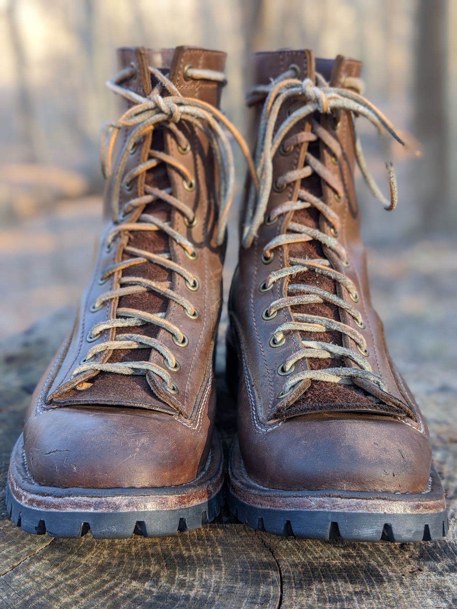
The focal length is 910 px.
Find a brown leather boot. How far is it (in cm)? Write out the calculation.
Position in the image: (142, 324)
Endpoints: (102, 536), (189, 50)
Size in pixels = √((189 - 102)² + (536 - 50)²) = 494 px
Physical size ≈ 28.8 cm
Depth = focal length × physical size / size in pixels = 910 × 28.8 / 494 = 53.1 cm
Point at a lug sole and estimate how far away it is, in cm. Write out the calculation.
Position in the image: (337, 510)
Endpoints: (228, 498), (447, 521)
Size in pixels = √((447 - 228)² + (521 - 498)²) = 220 px
Physical size ≈ 11.2 cm
Depth = focal length × physical size / size in pixels = 910 × 11.2 / 220 = 46.3 cm
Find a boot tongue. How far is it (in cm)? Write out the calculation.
Position in the image: (155, 209)
Endpoints: (121, 404), (177, 48)
Size in pixels = √((177 - 121)² + (404 - 48)²) = 360 px
Physical size ≈ 22.6 cm
Depth = focal length × physical size / size in pixels = 910 × 22.6 / 360 = 57.1 cm
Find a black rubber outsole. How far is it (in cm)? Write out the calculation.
Position in the image: (112, 519)
Endpoints: (13, 521), (214, 517)
Size in pixels = √((214 - 13)² + (521 - 517)²) = 201 px
Physical size ≈ 10.1 cm
Depth = focal length × physical size / size in pixels = 910 × 10.1 / 201 = 45.7 cm
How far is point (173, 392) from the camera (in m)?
0.51
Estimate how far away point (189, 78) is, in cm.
57.6
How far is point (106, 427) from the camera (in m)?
0.48
